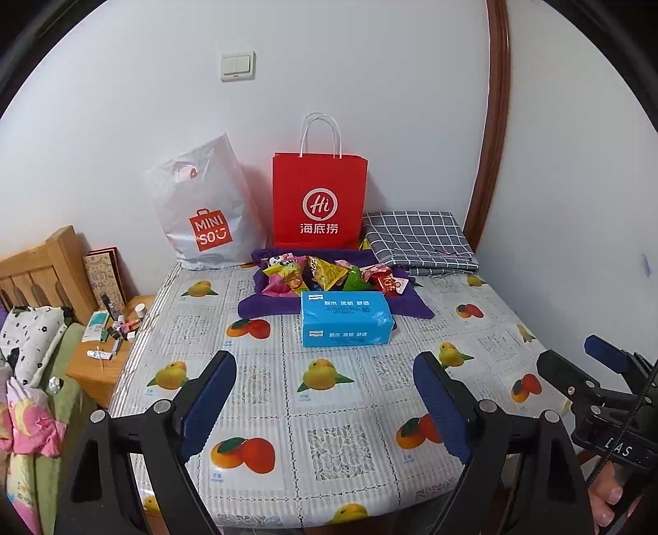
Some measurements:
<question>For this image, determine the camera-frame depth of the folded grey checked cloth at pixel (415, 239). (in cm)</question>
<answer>70.2 cm.</answer>
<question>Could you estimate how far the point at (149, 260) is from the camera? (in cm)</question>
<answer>69.9 cm.</answer>
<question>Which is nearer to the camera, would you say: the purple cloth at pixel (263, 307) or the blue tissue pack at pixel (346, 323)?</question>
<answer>The blue tissue pack.</answer>
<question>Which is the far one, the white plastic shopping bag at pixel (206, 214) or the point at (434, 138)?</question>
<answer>The point at (434, 138).</answer>
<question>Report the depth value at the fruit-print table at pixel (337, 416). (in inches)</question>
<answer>12.5 in.</answer>
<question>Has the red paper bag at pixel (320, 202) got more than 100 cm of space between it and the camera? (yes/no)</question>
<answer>No.</answer>
